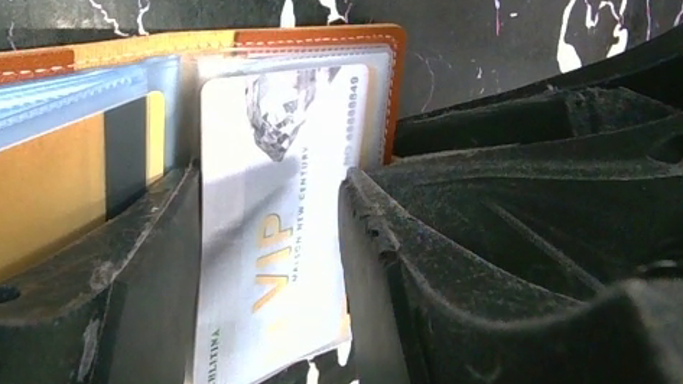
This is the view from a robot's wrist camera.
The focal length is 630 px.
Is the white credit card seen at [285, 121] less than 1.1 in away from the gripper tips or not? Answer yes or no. yes
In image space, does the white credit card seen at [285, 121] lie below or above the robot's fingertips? above
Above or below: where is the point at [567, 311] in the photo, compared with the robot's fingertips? below
